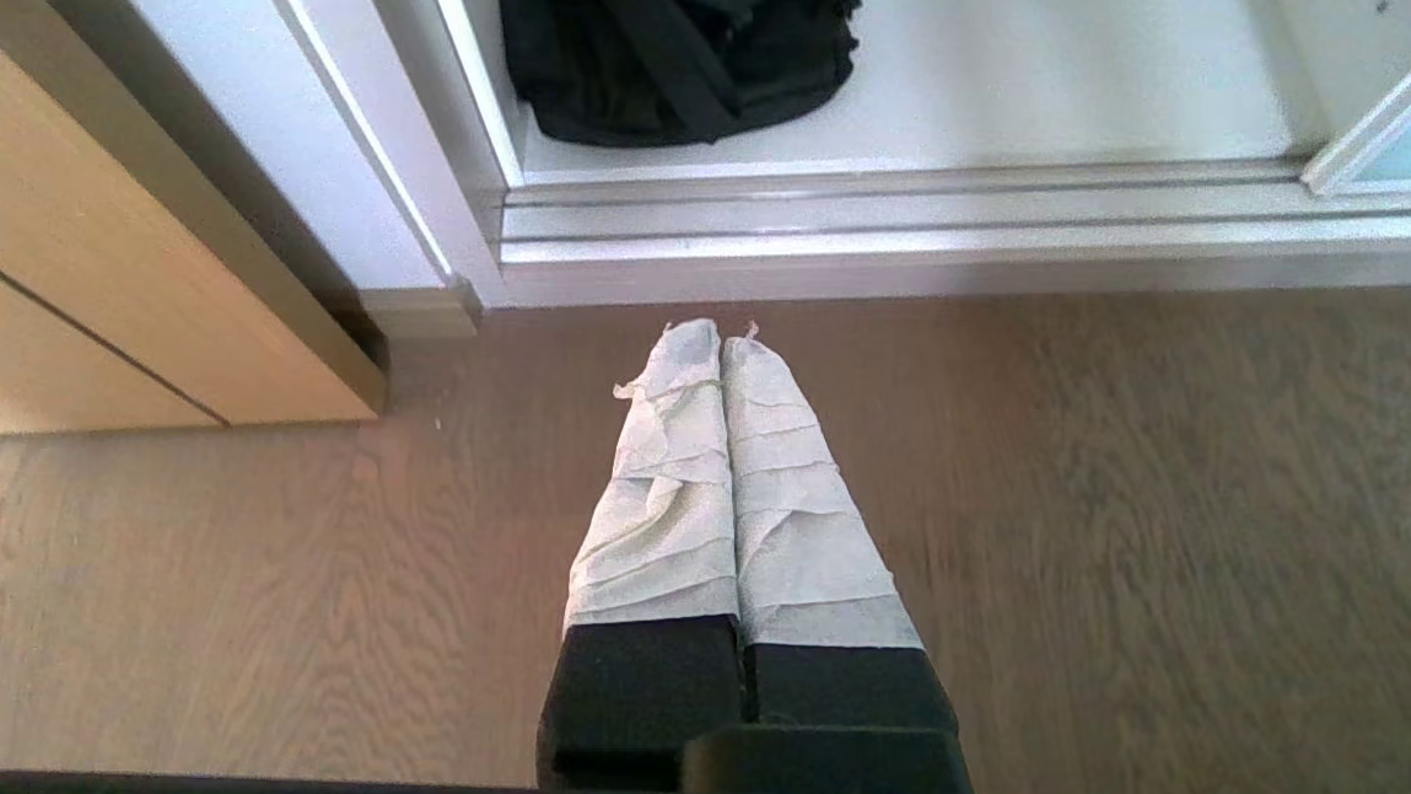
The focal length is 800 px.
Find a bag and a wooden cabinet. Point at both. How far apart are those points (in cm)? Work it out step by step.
Bag: pixel (673, 32), depth ≈ 69.8 cm
Wooden cabinet: pixel (34, 277), depth ≈ 52.5 cm
Difference across the image ≈ 49.5 cm
Depth difference = 69.8 - 52.5 = 17.3 cm
Straight-line distance = sqrt(difference across the image^2 + depth difference^2) = sqrt(49.5^2 + 17.3^2) = 52.4 cm
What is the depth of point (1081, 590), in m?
0.676
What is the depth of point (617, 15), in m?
0.696
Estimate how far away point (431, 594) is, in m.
0.717
